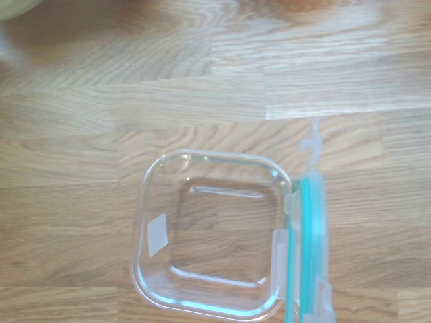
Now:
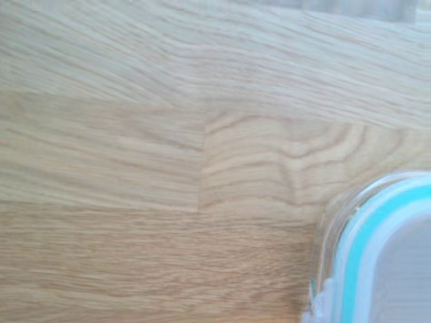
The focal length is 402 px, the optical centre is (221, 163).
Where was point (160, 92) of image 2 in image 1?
[97, 128]
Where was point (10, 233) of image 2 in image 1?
[37, 201]
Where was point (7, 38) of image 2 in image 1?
[36, 117]
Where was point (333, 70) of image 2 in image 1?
[175, 103]
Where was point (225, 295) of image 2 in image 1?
[135, 222]
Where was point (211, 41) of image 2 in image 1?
[118, 101]
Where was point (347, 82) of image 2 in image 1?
[183, 107]
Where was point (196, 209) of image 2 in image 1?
[117, 180]
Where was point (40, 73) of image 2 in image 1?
[48, 129]
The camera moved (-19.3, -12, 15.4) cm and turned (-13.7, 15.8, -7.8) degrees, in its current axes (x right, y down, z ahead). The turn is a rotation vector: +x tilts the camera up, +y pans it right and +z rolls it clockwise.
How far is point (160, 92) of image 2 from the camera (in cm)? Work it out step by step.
In image 1: (97, 128)
Lens distortion: small
Corrected for the turn = (97, 128) rotated by (13.7, -15.8, 7.8) degrees = (-38, -15)
Disparity in x = -38 - 160 = -198 px
Pixels from centre = -38 - 221 = -259 px
Depth = (focal length × move right - pixels from centre × move ahead) / disparity = (402 × (-19.3) - (-259) × 15.4) / (-198) = (-7758.6 - (-3988.6)) / (-198) = -3770 / (-198) = 19.0 cm
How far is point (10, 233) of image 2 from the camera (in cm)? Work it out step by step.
In image 1: (37, 201)
Lens distortion: small
Corrected for the turn = (37, 201) rotated by (13.7, -15.8, 7.8) degrees = (-123, 62)
Disparity in y = 62 - 233 = -171 px
Pixels from centre = 62 - 163 = -101 px
Depth = (focal length × move down - pixels from centre × move ahead) / disparity = (402 × (-12) - (-101) × 15.4) / (-171) = (-4824 - (-1555.4)) / (-171) = -3268.6 / (-171) = 19.1 cm
